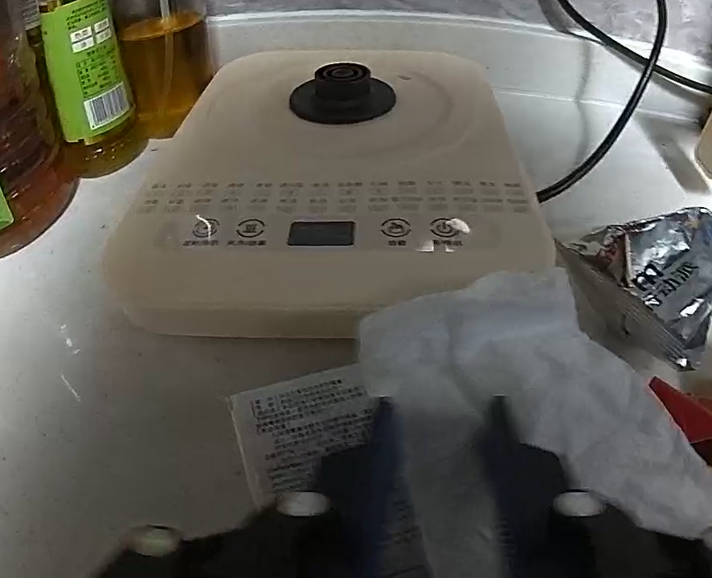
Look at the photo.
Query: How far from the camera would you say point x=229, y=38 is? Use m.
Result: Depth: 0.305 m.
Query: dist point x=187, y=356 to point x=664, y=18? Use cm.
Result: Best guess: 29.5 cm.
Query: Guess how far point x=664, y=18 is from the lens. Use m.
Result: The camera is 0.208 m from point x=664, y=18.
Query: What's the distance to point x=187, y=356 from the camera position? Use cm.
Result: Approximately 17.4 cm.
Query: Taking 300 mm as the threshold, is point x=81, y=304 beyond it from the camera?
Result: no
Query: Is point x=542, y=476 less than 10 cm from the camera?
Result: yes
